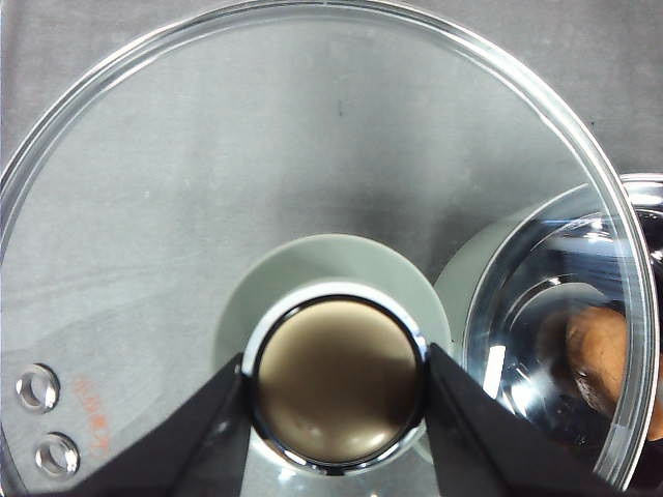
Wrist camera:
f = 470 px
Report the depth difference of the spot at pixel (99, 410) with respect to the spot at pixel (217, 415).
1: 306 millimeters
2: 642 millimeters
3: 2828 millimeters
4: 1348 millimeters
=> 1
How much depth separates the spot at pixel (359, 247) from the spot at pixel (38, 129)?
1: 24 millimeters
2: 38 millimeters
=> 1
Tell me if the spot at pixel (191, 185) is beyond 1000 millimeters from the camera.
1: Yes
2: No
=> 2
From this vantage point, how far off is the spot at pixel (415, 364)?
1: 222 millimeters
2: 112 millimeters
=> 2
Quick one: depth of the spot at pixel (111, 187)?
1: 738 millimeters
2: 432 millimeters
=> 2
